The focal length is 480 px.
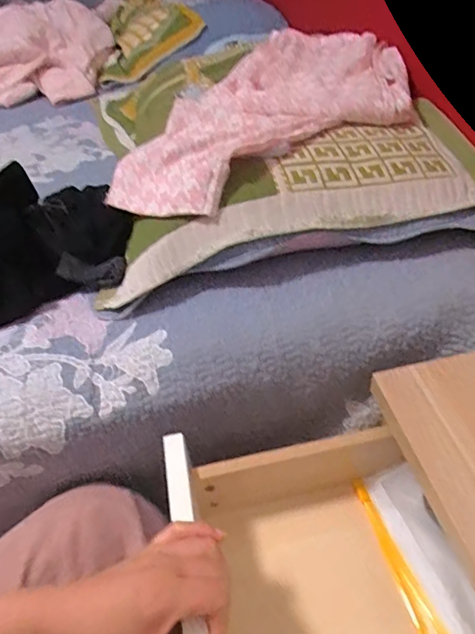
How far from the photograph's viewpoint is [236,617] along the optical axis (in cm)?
41.0

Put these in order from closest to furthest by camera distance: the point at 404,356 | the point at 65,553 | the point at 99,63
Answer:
the point at 65,553 → the point at 404,356 → the point at 99,63

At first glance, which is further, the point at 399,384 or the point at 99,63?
the point at 99,63

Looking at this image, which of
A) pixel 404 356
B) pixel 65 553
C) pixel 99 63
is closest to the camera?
pixel 65 553

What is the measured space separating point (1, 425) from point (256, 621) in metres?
0.291

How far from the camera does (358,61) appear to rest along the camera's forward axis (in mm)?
657

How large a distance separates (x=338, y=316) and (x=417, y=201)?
5.86 inches

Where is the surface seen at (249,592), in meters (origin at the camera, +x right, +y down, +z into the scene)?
(0.011, 0.244, 0.427)

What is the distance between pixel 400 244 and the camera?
519mm

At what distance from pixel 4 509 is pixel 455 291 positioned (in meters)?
0.511

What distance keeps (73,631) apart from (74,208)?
43.7 centimetres

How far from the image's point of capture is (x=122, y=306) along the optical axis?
0.510 meters

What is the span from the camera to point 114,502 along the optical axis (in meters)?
0.482

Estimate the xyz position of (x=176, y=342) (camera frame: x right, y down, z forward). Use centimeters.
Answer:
(-6.2, 2.6, 48.5)

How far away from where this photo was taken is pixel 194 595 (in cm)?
33.0

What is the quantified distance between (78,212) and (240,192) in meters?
0.207

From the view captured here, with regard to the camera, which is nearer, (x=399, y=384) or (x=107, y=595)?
(x=107, y=595)

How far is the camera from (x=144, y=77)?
1017 millimetres

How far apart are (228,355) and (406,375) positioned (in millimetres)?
170

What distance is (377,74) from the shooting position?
0.619m

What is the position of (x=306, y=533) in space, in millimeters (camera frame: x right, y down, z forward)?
(67, 212, 471)

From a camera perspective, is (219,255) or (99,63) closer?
(219,255)

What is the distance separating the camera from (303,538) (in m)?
0.467
